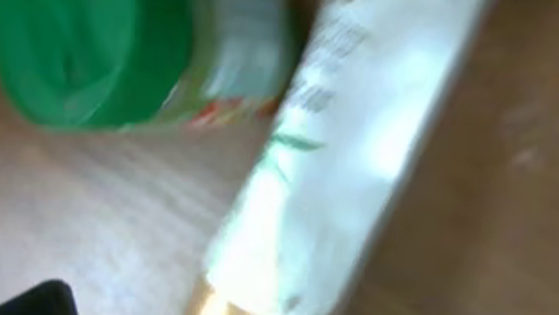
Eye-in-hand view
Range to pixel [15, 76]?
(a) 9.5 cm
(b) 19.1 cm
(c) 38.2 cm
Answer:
b
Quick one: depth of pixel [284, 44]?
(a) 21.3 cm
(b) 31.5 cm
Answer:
a
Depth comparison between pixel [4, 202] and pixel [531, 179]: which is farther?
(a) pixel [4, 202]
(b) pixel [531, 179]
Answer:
a
